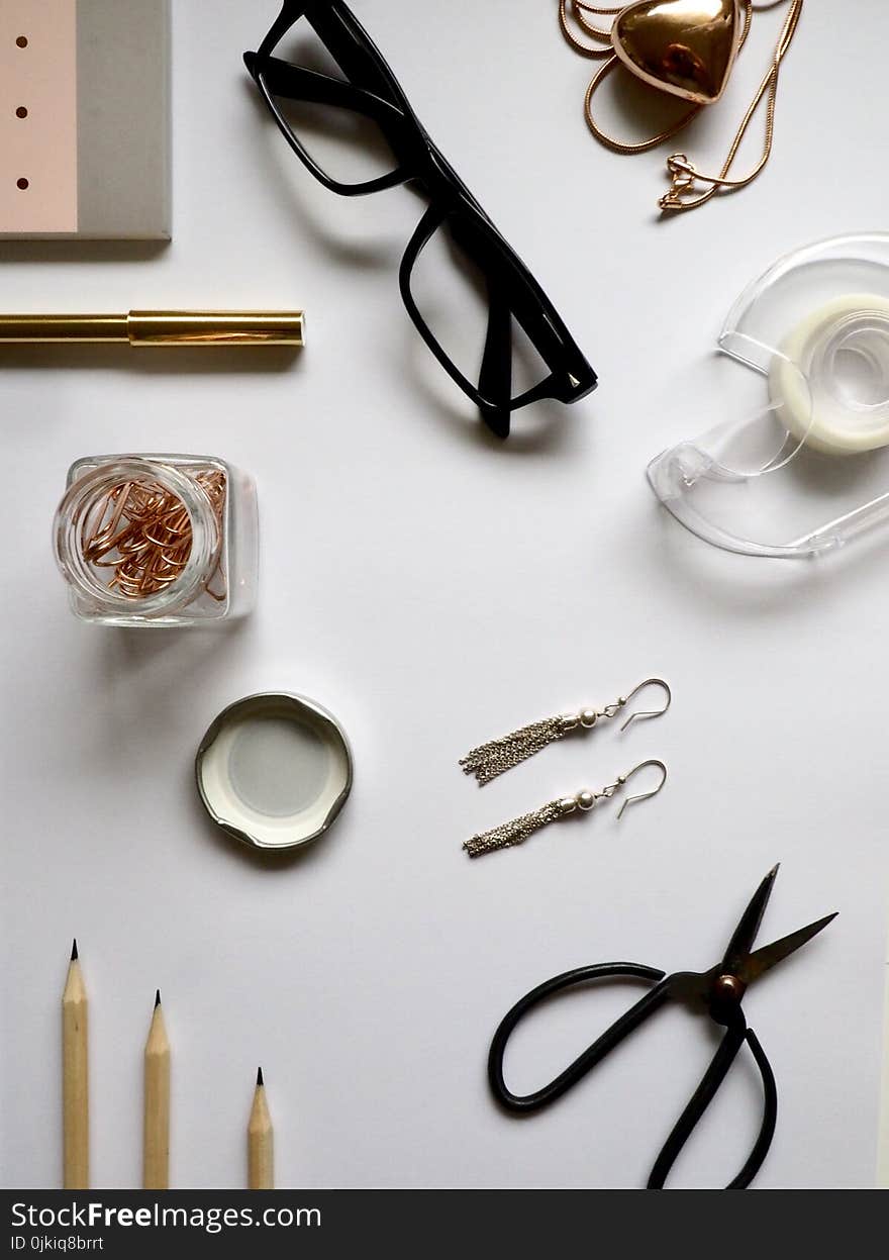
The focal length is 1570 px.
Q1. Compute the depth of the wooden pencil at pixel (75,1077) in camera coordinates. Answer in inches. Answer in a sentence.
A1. The depth of the wooden pencil at pixel (75,1077) is 17.5 inches.

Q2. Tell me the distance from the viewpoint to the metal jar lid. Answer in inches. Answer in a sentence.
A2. The range from the camera to the metal jar lid is 17.5 inches.

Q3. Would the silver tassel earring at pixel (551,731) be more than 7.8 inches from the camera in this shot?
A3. yep

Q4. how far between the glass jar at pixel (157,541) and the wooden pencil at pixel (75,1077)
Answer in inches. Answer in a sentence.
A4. Measured point to point, the glass jar at pixel (157,541) and the wooden pencil at pixel (75,1077) are 6.2 inches apart.

